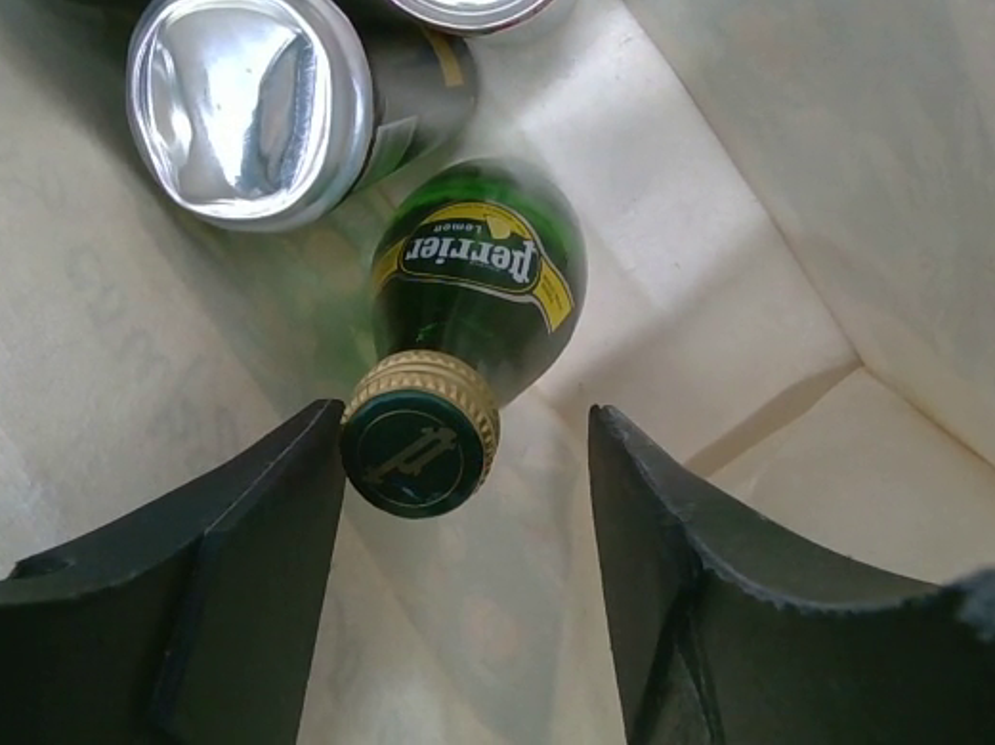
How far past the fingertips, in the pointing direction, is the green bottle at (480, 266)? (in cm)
4.2 cm
